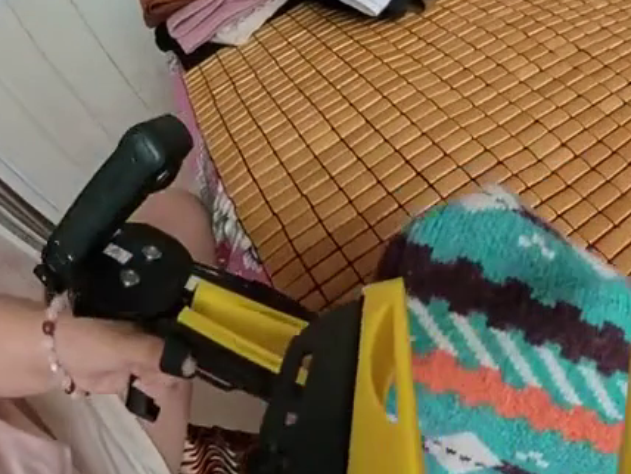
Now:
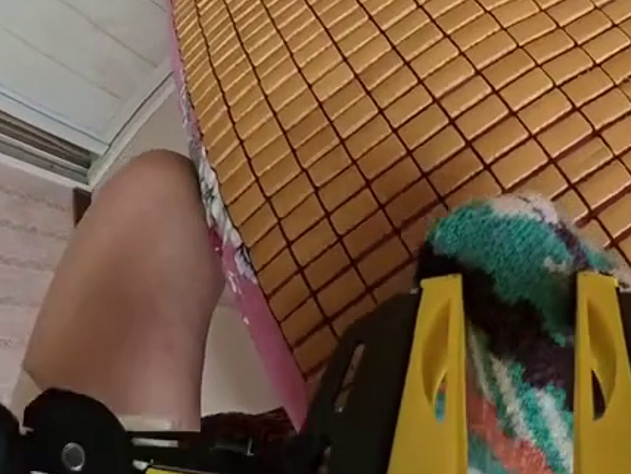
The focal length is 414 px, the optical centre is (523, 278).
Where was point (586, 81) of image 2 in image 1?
[492, 135]
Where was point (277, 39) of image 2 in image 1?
[282, 116]
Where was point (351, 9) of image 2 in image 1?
[336, 99]
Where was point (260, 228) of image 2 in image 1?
[269, 233]
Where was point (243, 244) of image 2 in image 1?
[255, 245]
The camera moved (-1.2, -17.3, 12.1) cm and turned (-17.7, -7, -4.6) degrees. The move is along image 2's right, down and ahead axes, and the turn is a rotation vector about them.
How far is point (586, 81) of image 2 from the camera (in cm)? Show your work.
Match in image 1: (492, 135)
Lens distortion: too large to triangulate
Depth by eye ~ 31.9 cm
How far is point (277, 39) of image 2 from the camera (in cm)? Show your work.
Match in image 1: (282, 116)
Lens distortion: too large to triangulate
Depth by eye ~ 35.2 cm
